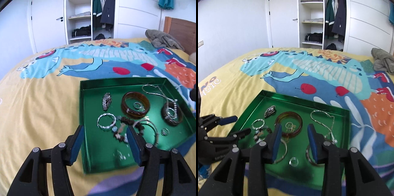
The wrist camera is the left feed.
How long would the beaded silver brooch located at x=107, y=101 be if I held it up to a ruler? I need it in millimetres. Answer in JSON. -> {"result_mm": 46}
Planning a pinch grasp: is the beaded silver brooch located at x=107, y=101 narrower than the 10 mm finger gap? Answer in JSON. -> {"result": false}
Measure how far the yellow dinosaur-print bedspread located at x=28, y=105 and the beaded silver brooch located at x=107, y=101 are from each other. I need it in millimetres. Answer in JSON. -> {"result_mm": 245}
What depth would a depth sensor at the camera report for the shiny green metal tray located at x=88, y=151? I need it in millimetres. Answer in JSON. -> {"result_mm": 157}
